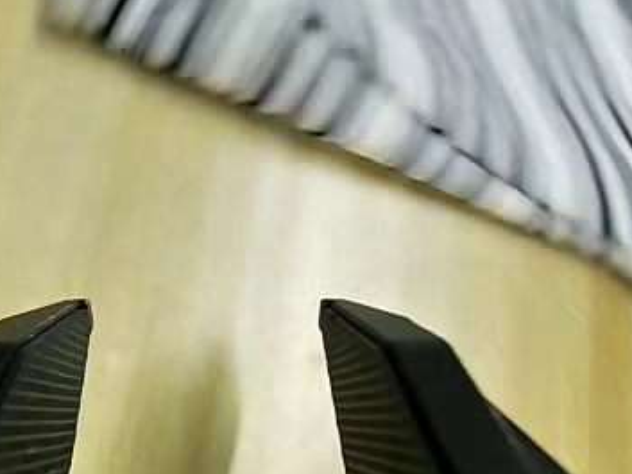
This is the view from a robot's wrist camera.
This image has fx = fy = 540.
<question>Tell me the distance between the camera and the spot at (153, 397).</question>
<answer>127 mm</answer>
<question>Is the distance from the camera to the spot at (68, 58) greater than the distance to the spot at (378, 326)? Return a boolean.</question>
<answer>true</answer>
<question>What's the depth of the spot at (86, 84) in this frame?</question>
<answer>145 mm</answer>
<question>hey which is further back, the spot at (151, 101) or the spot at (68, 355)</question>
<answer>the spot at (151, 101)</answer>
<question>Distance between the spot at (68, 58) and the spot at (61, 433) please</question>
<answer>108 mm</answer>
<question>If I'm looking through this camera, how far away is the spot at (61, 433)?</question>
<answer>81 mm</answer>
